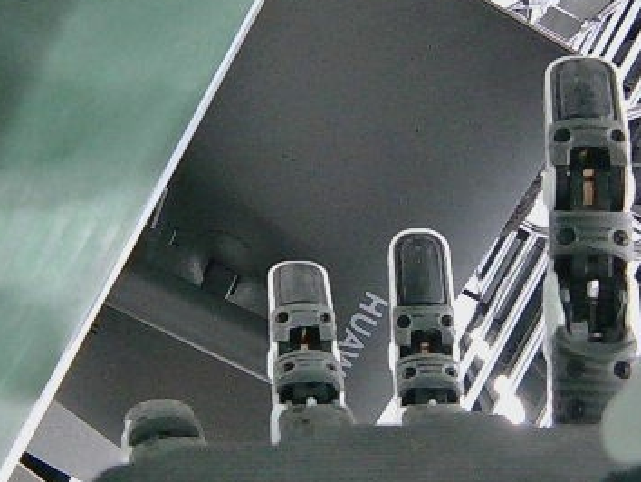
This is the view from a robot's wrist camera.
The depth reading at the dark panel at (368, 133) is 21.4 inches.
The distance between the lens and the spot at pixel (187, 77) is 8.1 inches.
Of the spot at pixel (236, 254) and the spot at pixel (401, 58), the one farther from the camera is the spot at pixel (236, 254).
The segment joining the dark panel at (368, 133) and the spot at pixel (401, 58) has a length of 2.1 inches.
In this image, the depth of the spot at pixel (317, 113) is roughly 21.8 inches.
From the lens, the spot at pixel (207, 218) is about 24.5 inches away.
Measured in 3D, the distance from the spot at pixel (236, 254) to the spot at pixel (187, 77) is 16.6 inches.
